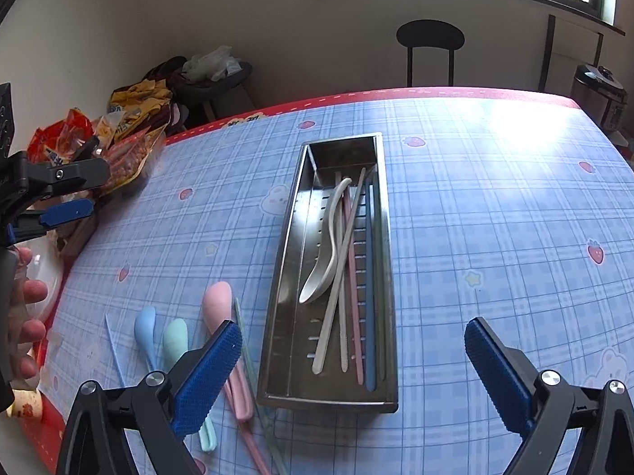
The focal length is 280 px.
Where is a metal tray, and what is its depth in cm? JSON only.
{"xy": [289, 383], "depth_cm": 20.1}
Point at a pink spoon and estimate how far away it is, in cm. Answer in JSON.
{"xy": [219, 296], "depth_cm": 24.2}
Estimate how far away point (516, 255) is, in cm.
23.6
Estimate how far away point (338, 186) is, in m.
0.29
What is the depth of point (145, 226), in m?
0.35
